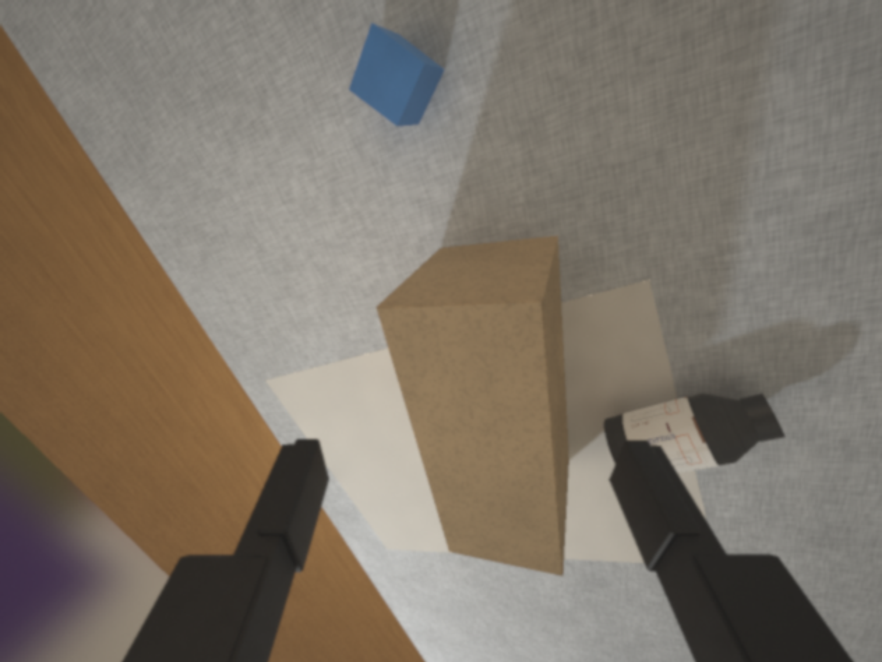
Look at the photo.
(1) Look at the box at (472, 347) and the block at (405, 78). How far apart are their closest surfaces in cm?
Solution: 8.4 centimeters.
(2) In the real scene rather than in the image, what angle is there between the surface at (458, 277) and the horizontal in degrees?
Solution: 90°.
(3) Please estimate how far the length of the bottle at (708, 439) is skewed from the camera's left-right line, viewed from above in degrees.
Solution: 37°.
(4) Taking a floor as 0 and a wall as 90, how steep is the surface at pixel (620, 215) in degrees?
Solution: 0°.
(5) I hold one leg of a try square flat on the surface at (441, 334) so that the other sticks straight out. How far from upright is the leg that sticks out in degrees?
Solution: 0°.
